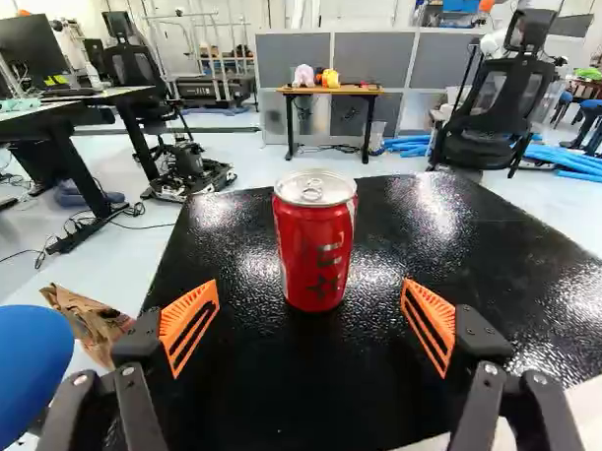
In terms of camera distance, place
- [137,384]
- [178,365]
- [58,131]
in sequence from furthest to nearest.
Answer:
[58,131], [178,365], [137,384]

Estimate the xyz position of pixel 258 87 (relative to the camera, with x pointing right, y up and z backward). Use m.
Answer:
(-0.485, 1.597, -2.795)

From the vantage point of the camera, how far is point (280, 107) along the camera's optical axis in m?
2.981

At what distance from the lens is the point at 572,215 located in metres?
1.702

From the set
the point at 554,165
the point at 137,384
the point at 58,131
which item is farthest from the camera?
the point at 554,165

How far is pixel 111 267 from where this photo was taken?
4.460ft

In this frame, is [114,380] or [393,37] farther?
[393,37]

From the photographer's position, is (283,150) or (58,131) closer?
(58,131)

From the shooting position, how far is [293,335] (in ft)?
0.602

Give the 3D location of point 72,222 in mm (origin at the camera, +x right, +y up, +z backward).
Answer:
(-1696, 25, -1764)

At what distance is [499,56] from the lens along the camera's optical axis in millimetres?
1708

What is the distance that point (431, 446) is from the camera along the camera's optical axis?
0.122 m

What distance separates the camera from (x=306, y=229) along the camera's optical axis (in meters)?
0.145

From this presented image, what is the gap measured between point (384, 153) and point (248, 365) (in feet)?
10.150

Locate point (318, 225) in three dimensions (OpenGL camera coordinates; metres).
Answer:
(0.011, 0.000, -0.142)

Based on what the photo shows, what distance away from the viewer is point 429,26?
245.8 centimetres

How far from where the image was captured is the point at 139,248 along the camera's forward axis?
1493 millimetres

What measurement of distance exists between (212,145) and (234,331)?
3473 mm

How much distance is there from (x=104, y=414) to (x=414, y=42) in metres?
3.235

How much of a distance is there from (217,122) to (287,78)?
2.061 meters

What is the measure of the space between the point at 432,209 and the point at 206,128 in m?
4.289

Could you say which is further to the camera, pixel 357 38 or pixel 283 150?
pixel 283 150

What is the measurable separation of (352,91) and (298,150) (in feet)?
3.363
